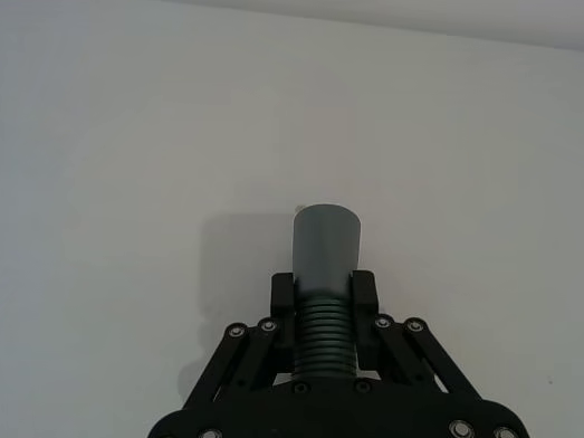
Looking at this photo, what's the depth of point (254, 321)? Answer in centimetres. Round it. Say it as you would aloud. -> twenty centimetres
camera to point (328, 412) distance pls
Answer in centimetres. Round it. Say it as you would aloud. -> eleven centimetres
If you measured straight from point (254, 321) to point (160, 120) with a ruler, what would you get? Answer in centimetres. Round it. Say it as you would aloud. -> fourteen centimetres
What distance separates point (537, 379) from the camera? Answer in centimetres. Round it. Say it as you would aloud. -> eighteen centimetres
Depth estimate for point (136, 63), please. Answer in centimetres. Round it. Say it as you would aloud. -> twenty-nine centimetres
